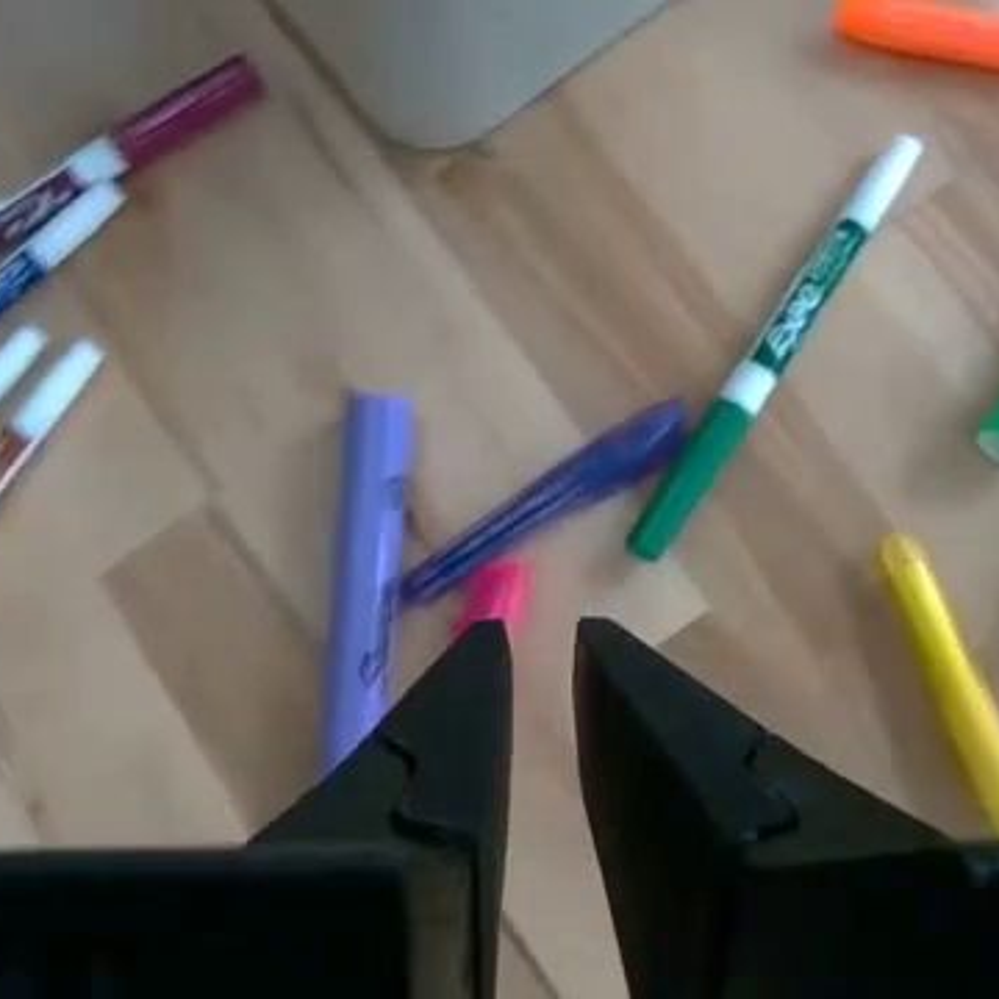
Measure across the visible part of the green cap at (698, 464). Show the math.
Actual size ~ 4.7 cm
Opposite edges: (638, 557), (737, 406)
Size in the image = sqrt((737 - 638)**2 + (557 - 406)**2) = 181 px
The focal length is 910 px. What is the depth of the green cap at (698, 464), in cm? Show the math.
Distance from the camera = focal length * actual size / size in the image = 910 * 4.7 / 181 = 23.6 cm
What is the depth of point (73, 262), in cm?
26.5
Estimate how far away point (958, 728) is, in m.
0.223
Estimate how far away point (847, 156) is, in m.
0.252
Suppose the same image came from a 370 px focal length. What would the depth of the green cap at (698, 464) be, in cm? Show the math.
Distance from the camera = focal length * actual size / size in the image = 370 * 4.7 / 181 = 9.6 cm
